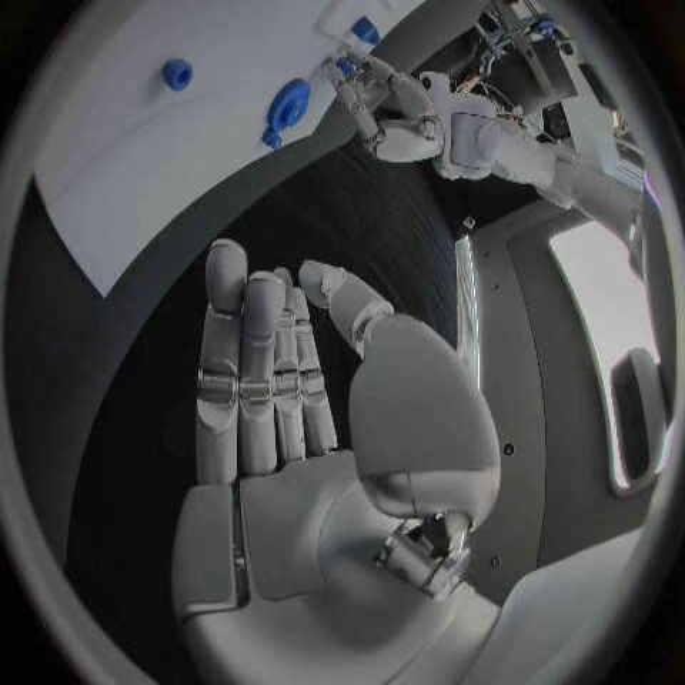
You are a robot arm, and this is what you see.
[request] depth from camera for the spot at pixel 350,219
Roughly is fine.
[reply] The camera is 1.0 meters from the spot at pixel 350,219.
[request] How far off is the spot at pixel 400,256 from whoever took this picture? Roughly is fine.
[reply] 1.3 meters from the camera.
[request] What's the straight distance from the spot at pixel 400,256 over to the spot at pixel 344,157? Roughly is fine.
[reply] Around 0.7 meters, point to point.
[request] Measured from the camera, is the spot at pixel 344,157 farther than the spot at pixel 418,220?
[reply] no
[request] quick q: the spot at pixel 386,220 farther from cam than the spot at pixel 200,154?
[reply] yes
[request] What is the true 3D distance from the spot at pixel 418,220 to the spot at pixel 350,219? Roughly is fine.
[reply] ~1.0 meters
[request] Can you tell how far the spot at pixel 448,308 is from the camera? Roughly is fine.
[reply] Approximately 1.7 meters.
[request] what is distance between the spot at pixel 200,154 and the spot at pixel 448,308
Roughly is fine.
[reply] My estimate is 2.0 meters.
